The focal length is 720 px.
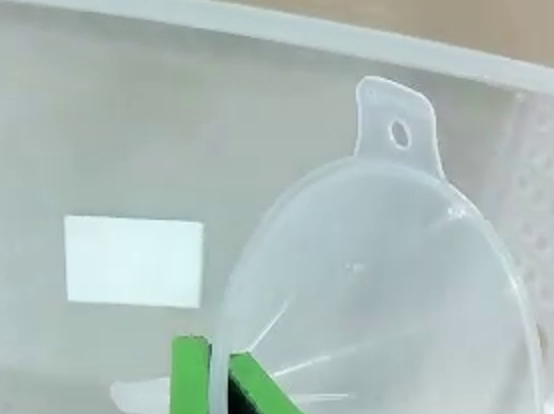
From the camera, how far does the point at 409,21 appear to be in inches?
9.21

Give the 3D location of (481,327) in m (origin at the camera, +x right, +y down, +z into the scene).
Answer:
(0.050, 0.029, 0.173)

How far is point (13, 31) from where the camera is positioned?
0.746 ft

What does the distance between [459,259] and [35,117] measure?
150 millimetres

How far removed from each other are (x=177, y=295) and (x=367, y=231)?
120 millimetres

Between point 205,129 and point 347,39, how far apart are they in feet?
0.301

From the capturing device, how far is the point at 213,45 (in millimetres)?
234

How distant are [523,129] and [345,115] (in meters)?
0.065

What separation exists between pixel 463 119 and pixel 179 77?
9.9 cm

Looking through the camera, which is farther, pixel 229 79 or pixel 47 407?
pixel 47 407

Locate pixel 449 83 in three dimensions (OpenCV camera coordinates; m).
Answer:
(0.060, -0.042, 0.243)

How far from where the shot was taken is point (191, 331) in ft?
0.897

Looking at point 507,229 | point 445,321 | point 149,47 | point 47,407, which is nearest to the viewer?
point 445,321

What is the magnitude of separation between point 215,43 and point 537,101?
0.113 meters

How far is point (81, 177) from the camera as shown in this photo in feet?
0.813

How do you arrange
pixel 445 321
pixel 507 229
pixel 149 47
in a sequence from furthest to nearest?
1. pixel 507 229
2. pixel 149 47
3. pixel 445 321

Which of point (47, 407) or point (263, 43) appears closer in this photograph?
point (263, 43)

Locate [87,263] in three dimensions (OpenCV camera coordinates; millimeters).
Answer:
(-70, 21, 260)

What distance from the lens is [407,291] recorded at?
0.553 ft

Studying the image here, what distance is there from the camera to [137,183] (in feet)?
0.820

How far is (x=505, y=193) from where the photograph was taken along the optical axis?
25.6 cm

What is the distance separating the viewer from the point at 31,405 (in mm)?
282

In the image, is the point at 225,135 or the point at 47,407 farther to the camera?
the point at 47,407
